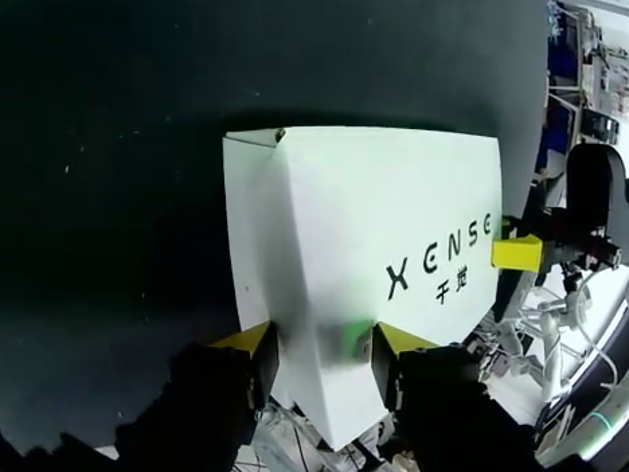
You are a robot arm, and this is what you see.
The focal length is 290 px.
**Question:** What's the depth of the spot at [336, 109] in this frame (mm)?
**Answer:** Estimated at 133 mm.

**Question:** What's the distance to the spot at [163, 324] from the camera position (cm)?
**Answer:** Roughly 12.1 cm from the viewpoint.

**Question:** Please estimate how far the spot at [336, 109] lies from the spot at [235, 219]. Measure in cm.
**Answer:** Straight line: 7.4 cm.

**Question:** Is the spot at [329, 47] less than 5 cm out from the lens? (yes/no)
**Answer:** No

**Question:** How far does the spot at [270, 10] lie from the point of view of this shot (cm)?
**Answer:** The camera is 9.1 cm from the spot at [270, 10].

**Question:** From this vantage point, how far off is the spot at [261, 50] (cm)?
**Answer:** Approximately 9.8 cm.

